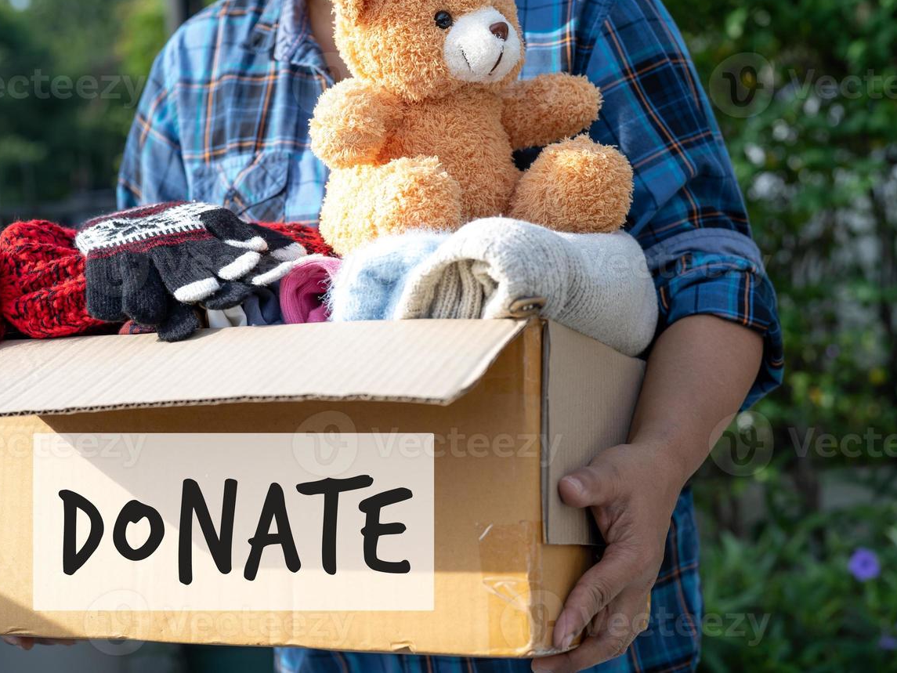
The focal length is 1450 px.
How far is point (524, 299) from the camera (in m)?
0.872
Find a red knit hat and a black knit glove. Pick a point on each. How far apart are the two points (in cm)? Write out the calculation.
Red knit hat: at (1, 285), depth ≈ 101.2 cm
Black knit glove: at (177, 263), depth ≈ 96.4 cm
Offset in the image plane ≈ 13.0 cm
Depth offset = 101.2 - 96.4 = 4.8 cm
Distance = √(offset in the image plane² + depth offset²) = √(13.0² + 4.8²) = 13.9 cm
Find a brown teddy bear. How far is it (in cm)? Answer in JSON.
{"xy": [452, 102], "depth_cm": 102.3}
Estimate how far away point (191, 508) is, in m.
0.957
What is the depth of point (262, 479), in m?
0.942
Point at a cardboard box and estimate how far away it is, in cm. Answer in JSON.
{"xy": [265, 481], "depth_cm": 94.1}
